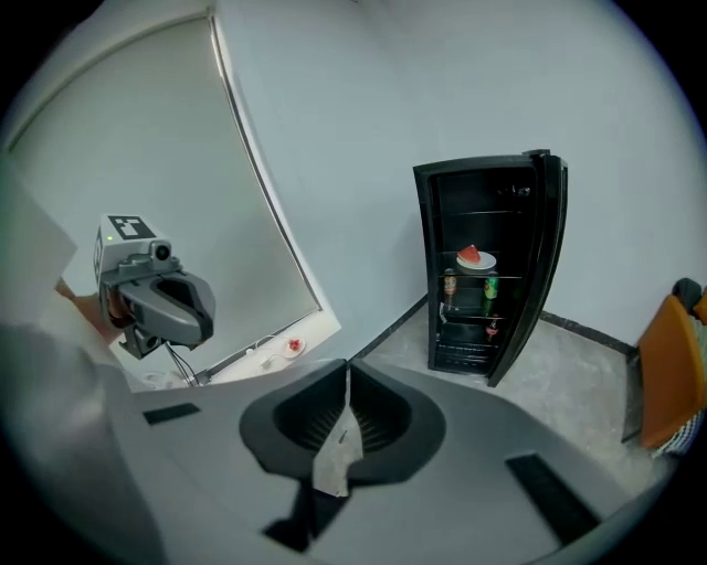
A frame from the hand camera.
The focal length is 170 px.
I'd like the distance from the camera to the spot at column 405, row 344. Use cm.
Roughly 113.1 centimetres from the viewpoint.
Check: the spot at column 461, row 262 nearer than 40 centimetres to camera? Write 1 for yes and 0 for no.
0
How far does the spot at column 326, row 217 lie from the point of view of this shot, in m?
The camera is 0.735 metres from the spot at column 326, row 217.
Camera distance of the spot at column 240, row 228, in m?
It's about 0.677 metres away.
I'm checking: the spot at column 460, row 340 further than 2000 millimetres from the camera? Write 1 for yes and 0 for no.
0
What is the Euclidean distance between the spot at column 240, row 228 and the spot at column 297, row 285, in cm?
Just about 42.1 centimetres.
